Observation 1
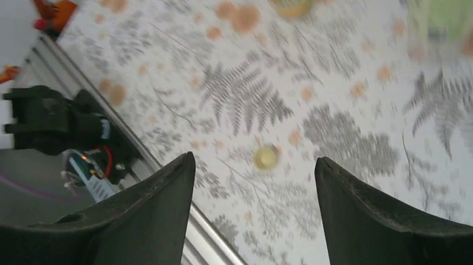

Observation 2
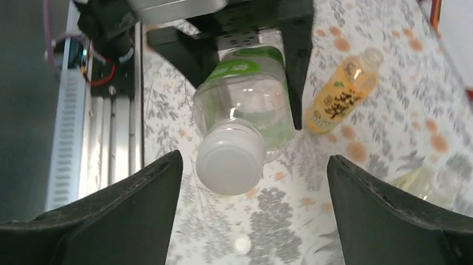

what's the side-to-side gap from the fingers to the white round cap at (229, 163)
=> 12 millimeters to the left
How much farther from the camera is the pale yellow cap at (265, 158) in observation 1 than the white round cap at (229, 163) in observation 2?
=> 266 millimeters
